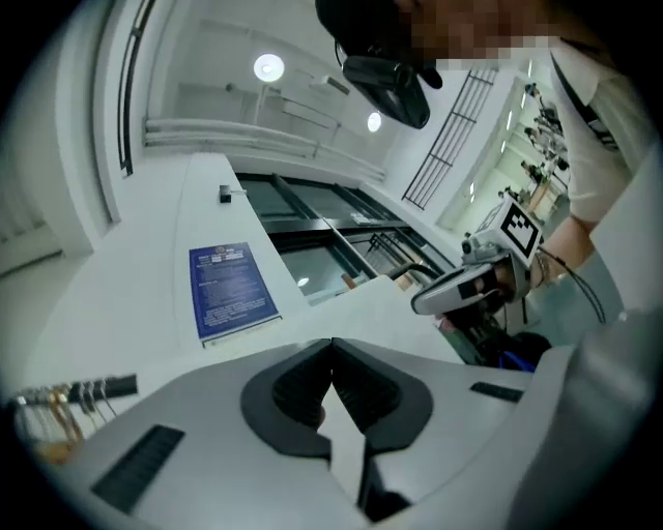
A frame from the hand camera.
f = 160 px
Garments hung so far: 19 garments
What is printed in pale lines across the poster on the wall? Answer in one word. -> Text
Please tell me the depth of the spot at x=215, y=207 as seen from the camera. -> The spot at x=215, y=207 sits about 956 mm away.
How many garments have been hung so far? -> 19 garments
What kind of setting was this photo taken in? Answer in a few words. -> Indoors, in a white-walled room
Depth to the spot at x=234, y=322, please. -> I'd estimate 485 mm.
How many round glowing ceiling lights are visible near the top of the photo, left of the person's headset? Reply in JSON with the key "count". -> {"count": 2}
